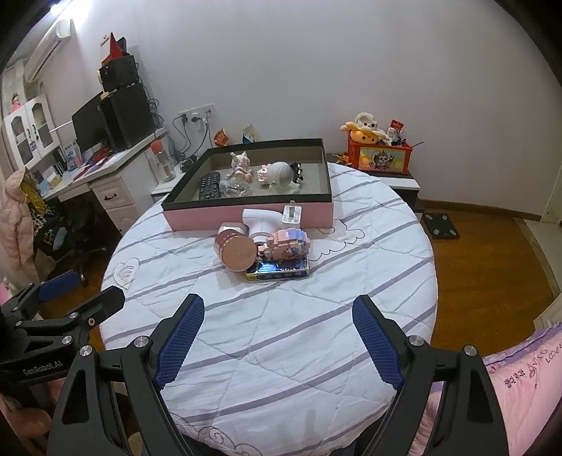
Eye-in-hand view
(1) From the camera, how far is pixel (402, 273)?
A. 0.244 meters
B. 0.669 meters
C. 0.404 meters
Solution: A
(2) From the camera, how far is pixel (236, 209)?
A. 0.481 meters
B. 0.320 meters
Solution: B
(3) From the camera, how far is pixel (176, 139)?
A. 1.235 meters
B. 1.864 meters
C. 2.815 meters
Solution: A
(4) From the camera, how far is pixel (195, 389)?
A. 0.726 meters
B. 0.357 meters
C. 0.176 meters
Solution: C
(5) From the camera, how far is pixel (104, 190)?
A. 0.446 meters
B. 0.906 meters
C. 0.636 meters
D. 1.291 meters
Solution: B
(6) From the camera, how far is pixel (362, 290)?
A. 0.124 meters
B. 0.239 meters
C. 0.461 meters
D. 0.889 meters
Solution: B
